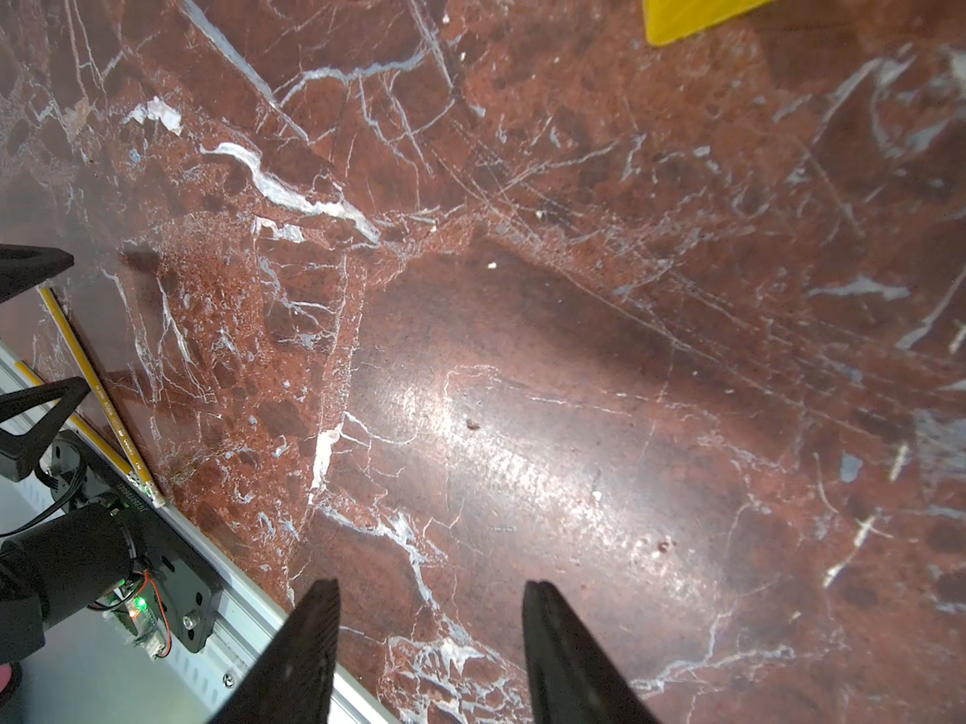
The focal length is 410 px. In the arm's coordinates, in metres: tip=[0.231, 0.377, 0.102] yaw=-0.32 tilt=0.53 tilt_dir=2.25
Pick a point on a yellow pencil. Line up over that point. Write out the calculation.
Yellow pencil: at (143, 476)
Spot straight below the gripper: (527, 452)
Offset right in the image ≈ -0.279 m
Offset up in the image ≈ -0.066 m
Image right, in the arm's axes = (cos(yaw), sin(yaw)) = (cos(-0.32), sin(-0.32)) = (0.949, -0.315)
Image up, in the arm's axes = (-sin(yaw), cos(yaw)) = (0.315, 0.949)
Move = offset right · image right + offset up · image up = -0.279 · (0.949, -0.315) + (-0.066) · (0.315, 0.949) = (-0.286, 0.025) m
Target = tip + move = (0.231, 0.377) + (-0.286, 0.025) = (-0.055, 0.402) m
Distance to move = √((-0.286)² + 0.025²) = 0.287 m
Lined up already (within 0.02 m)? 0.287 ≥ 0.02, so no
